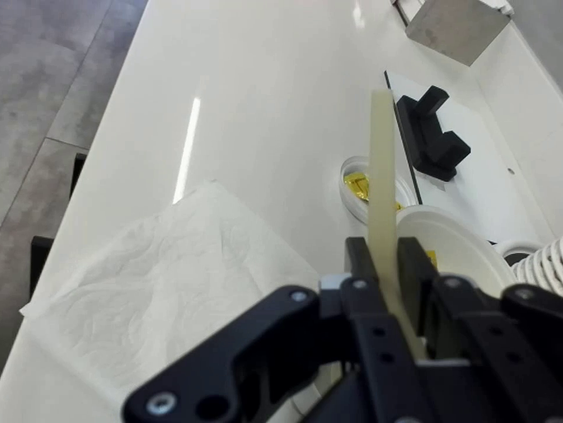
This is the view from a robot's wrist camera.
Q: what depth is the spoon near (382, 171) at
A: 0.174 m.
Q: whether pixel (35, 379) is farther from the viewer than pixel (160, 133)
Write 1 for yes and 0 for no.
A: 0
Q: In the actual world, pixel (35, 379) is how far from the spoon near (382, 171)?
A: 0.208 m.
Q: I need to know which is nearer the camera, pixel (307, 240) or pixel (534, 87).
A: Pixel (307, 240).
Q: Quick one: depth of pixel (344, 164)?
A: 0.436 m.
